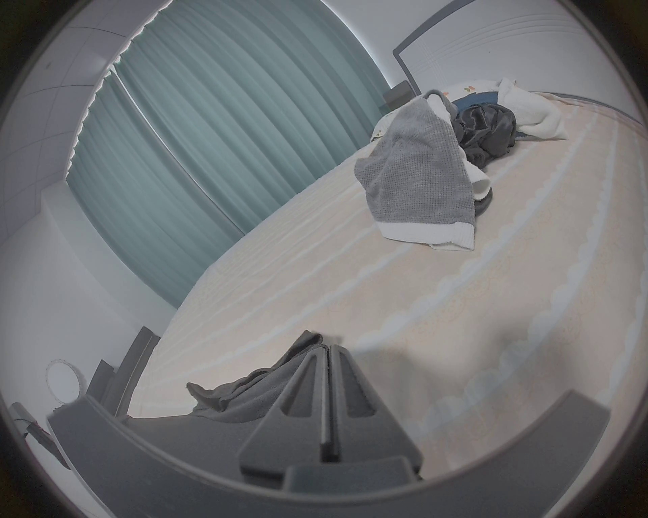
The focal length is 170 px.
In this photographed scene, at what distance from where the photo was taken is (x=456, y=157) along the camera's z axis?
0.438 feet

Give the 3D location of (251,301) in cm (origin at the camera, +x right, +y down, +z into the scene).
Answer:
(-14.7, 8.5, 33.5)

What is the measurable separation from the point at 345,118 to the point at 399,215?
54.83 inches

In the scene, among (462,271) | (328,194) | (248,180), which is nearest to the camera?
(462,271)

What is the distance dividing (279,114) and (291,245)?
1.245 metres

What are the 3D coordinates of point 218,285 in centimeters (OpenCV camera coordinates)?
(-39.9, 9.8, 60.2)

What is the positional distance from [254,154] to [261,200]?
1.205 ft

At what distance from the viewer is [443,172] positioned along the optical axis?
151 mm

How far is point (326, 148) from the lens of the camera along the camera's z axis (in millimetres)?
1213

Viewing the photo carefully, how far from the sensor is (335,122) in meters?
1.123

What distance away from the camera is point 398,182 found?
193 mm

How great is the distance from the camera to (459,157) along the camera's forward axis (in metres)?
0.133

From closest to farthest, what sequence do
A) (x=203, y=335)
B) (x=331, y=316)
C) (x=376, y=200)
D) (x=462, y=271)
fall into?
(x=462, y=271) < (x=331, y=316) < (x=376, y=200) < (x=203, y=335)

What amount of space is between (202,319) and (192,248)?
4.846 feet

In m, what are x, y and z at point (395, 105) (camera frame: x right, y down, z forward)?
(0.552, -1.182, 1.013)

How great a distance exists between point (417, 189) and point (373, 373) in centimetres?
18.7

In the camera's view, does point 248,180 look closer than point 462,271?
No

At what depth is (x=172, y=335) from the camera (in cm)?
58.2

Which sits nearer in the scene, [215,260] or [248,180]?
[248,180]

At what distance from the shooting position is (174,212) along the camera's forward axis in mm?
1321

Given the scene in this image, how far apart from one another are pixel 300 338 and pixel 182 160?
69.00 inches

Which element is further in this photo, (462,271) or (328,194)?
(328,194)

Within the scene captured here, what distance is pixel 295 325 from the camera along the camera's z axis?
21.0cm
